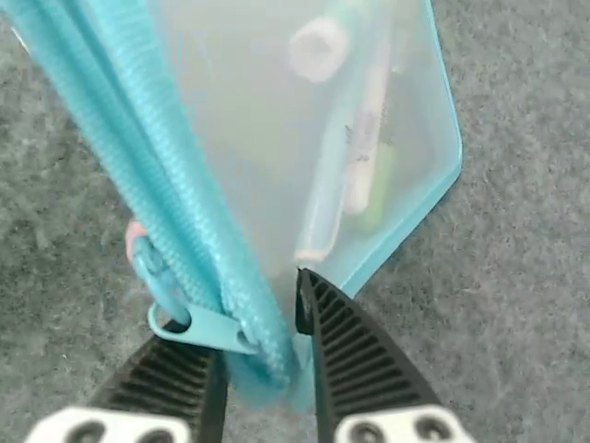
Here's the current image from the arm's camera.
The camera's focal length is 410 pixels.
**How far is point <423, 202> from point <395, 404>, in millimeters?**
165 millimeters

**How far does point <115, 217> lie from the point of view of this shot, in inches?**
8.3 inches

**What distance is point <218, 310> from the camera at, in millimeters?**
106 millimeters

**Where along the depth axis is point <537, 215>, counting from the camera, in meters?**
0.248 meters

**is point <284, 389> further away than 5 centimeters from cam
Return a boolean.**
true

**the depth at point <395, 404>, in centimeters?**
8.4 centimeters

